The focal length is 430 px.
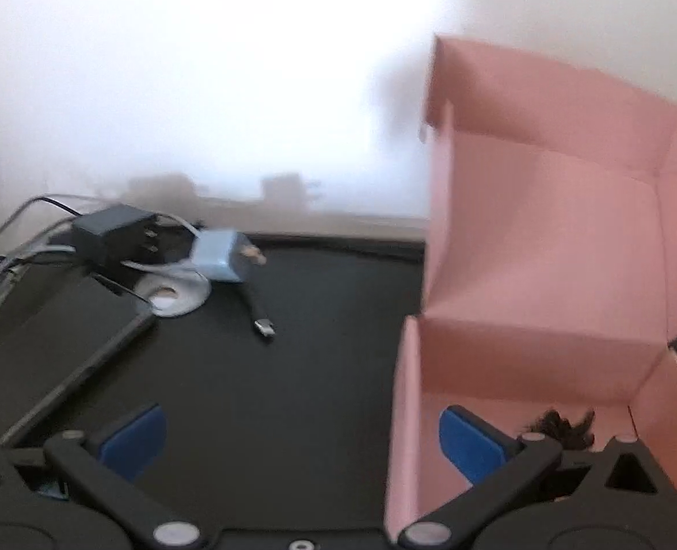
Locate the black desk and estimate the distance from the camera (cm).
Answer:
(272, 392), 24.2 cm

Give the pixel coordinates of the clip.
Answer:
(563, 427)

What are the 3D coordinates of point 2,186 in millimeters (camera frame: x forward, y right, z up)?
(359, -364, 106)

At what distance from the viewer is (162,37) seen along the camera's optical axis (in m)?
0.296

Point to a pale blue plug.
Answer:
(220,260)

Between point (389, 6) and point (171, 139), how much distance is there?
8.55 inches

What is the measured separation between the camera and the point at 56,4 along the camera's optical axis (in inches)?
10.25

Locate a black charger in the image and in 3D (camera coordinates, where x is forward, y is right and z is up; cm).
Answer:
(111, 231), at (29.7, -17.3, 3.6)

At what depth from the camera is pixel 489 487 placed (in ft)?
0.229

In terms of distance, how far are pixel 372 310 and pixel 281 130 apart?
0.170m

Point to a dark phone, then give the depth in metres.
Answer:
(53, 358), 0.226 metres

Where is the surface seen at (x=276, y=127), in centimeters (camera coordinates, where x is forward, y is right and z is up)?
(34.8, -5.1, 12.6)

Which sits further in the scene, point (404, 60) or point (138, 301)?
point (404, 60)

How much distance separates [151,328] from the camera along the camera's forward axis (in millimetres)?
274

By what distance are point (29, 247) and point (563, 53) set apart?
1.704 feet

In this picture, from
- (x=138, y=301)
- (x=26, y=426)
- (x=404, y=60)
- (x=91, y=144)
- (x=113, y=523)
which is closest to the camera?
(x=113, y=523)

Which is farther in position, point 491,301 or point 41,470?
point 491,301

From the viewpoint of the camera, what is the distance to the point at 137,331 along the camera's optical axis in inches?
10.30

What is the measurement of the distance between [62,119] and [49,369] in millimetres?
250

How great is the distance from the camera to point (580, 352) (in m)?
0.216

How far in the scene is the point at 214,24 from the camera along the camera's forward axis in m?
0.293

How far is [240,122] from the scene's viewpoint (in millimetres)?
345
